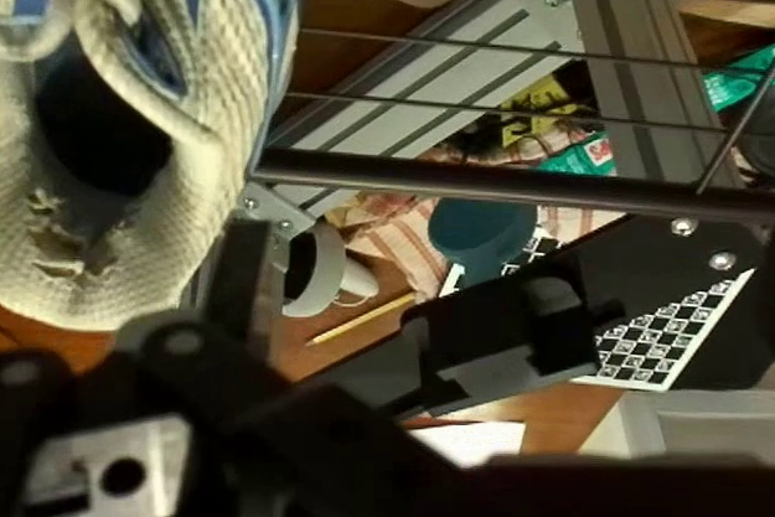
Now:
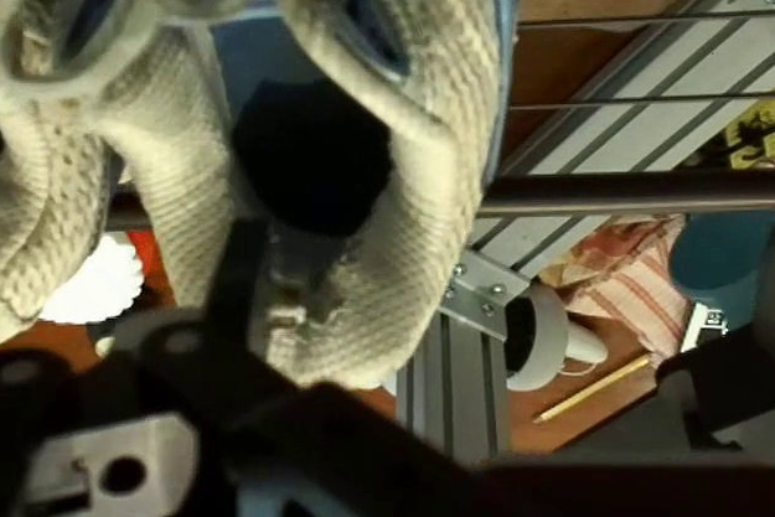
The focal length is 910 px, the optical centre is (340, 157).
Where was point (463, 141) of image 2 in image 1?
[229, 144]
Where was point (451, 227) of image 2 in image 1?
[216, 206]
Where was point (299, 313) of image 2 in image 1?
[78, 265]
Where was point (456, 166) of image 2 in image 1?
[223, 162]
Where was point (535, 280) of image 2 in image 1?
[320, 219]
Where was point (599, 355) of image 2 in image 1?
[371, 290]
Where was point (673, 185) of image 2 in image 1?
[419, 173]
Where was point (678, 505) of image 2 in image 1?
on the gripper
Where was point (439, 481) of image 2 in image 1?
on the gripper
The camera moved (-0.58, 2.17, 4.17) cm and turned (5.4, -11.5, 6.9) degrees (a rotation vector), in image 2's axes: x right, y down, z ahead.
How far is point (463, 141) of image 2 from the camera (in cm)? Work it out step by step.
Match in image 1: (229, 144)
Lens distortion: small
With the camera's turn undone = (229, 144) rotated by (-5.4, 11.5, -6.9) degrees = (416, 232)
Shift in y = 232 - 141 = 91 px
Pixels from centre = 232 - 157 = 75 px
Depth = (focal length * move down - pixels from centre * move ahead) / shift = (910 * 2.17 - 75 * 4.17) / 91 = (1974.7 - 312.75) / 91 = 1661.95 / 91 = 18.3 cm
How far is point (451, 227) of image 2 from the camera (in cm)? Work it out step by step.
Match in image 1: (216, 206)
Lens distortion: small
With the camera's turn undone = (216, 206) rotated by (-5.4, 11.5, -6.9) degrees = (411, 296)
Shift in y = 296 - 227 = 69 px
Pixels from centre = 296 - 157 = 139 px
Depth = (focal length * move down - pixels from centre * move ahead) / shift = (910 * 2.17 - 139 * 4.17) / 69 = (1974.7 - 579.63) / 69 = 1395.07 / 69 = 20.2 cm
